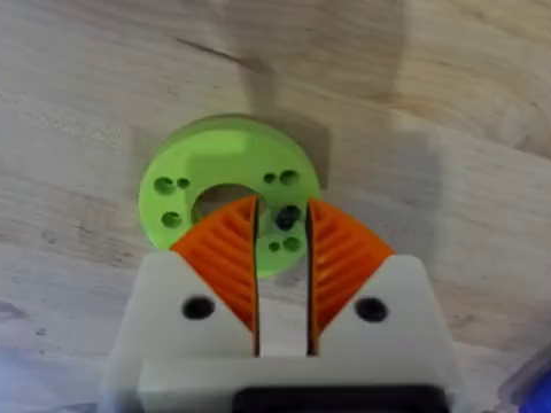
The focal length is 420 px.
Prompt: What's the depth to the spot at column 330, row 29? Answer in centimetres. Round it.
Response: 18 cm.

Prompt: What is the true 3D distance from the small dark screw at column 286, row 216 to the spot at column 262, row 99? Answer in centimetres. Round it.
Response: Around 6 cm, point to point.

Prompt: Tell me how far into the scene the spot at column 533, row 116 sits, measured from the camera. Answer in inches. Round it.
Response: 8 in.

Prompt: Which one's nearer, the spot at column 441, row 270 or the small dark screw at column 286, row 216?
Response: Pretty sure it's the small dark screw at column 286, row 216.

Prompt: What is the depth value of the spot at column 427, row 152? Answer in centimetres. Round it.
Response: Somewhere near 21 cm.

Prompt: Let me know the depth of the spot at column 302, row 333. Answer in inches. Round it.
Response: Maybe 11 in.

